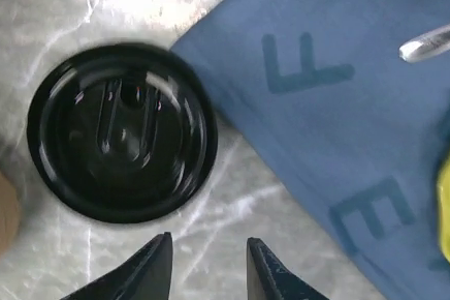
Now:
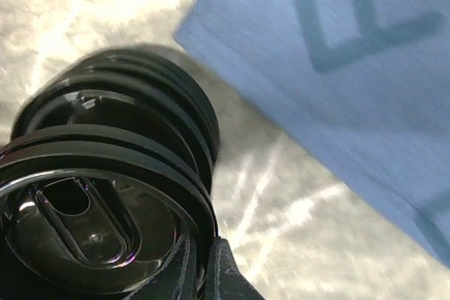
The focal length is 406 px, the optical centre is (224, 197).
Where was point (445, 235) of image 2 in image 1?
[349, 231]
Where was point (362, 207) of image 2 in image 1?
[291, 206]
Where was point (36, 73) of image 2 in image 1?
[36, 62]
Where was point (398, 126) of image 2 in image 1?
[322, 142]
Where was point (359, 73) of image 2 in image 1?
[299, 99]
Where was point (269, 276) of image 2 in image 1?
[209, 265]
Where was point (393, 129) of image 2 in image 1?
[319, 144]
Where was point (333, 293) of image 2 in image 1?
hidden
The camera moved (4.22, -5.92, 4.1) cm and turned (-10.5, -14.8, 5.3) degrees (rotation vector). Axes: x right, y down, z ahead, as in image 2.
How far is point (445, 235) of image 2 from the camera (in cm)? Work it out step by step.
Match in image 1: (349, 231)
Lens distortion: small
Without the rotation = (349, 231) rotated by (10.5, 14.8, -5.3) degrees = (477, 137)
Shift in y = 137 - 235 = -98 px
Pixels from centre = 137 - 197 = -60 px
Depth = (focal length * move down - pixels from centre * move ahead) / shift = (406 * (-5.92) - (-60) * 4.1) / (-98) = (-2403.52 - (-246)) / (-98) = -2157.52 / (-98) = 22.0 cm
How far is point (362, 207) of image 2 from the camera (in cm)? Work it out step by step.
Match in image 1: (291, 206)
Lens distortion: small
Without the rotation = (291, 206) rotated by (10.5, 14.8, -5.3) degrees = (405, 116)
Shift in y = 116 - 207 = -91 px
Pixels from centre = 116 - 197 = -81 px
Depth = (focal length * move down - pixels from centre * move ahead) / shift = (406 * (-5.92) - (-81) * 4.1) / (-91) = (-2403.52 - (-332.1)) / (-91) = -2071.42 / (-91) = 22.8 cm
